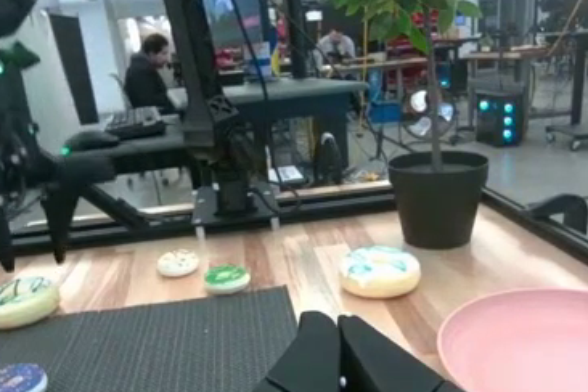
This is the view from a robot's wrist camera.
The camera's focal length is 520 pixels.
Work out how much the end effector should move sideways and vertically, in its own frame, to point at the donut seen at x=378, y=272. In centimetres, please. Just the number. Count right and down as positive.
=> (+7.7, +14.8)
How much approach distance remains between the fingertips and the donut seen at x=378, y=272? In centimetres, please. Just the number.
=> 37.2
